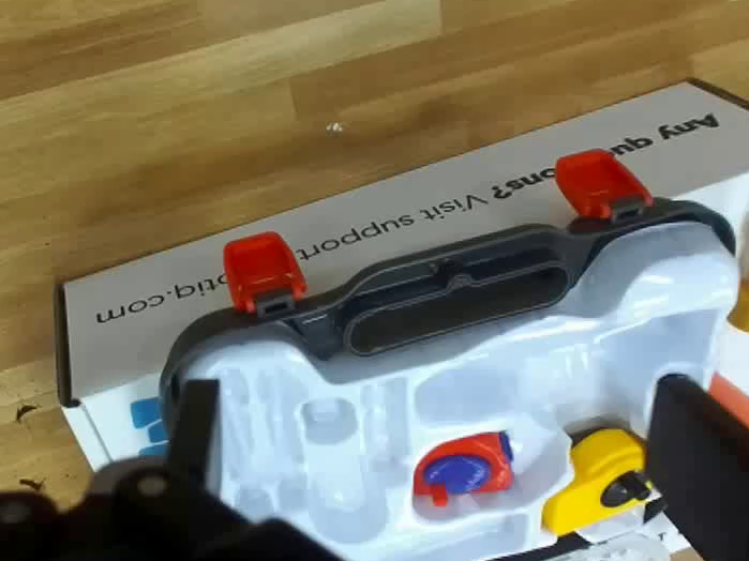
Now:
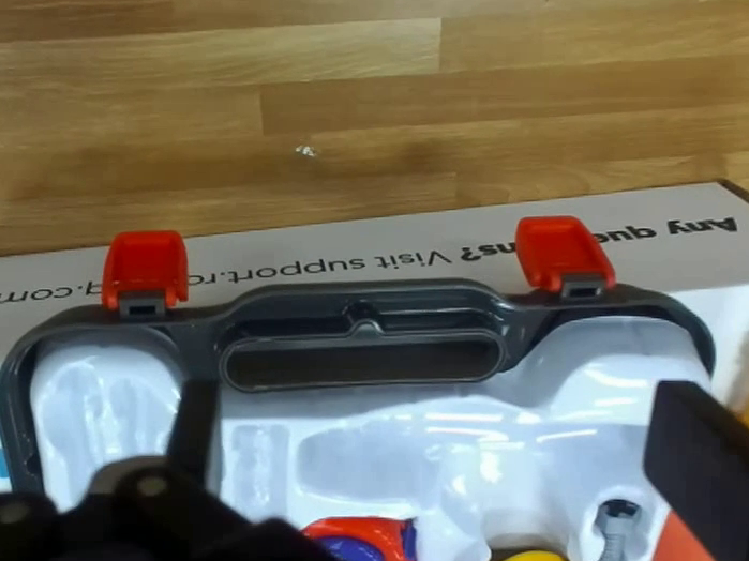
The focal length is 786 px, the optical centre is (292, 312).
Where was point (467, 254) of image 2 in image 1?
[498, 192]
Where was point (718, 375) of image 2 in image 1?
[737, 253]
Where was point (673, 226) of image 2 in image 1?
[664, 131]
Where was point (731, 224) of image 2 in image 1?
[712, 120]
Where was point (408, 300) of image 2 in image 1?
[487, 251]
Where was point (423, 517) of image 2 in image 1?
[515, 424]
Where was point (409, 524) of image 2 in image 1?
[504, 432]
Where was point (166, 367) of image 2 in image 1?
[298, 351]
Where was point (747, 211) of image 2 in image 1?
[719, 104]
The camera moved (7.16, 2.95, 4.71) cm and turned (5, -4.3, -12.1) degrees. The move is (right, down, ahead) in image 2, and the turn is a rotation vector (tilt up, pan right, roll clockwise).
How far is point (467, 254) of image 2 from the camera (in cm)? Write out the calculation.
Same point in image 1: (498, 192)
Lens distortion: small
With the camera's turn undone = (498, 192) rotated by (-5, 4.3, 12.1) degrees = (574, 312)
Shift in x = 574 - 467 = 107 px
Pixels from centre = 574 - 292 = 282 px
Depth = (focal length · move right - pixels from centre · move ahead) / shift = (786 · 7.16 - 282 · 4.71) / 107 = (5627.76 - 1328.22) / 107 = 4299.54 / 107 = 40.2 cm
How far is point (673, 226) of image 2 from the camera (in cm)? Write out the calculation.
Same point in image 1: (664, 131)
Lens distortion: small
With the camera's turn undone = (664, 131) rotated by (-5, 4.3, 12.1) degrees = (757, 286)
Shift in x = 757 - 673 = 84 px
Pixels from centre = 757 - 292 = 465 px
Depth = (focal length · move right - pixels from centre · move ahead) / shift = (786 · 7.16 - 465 · 4.71) / 84 = (5627.76 - 2190.15) / 84 = 3437.61 / 84 = 40.9 cm
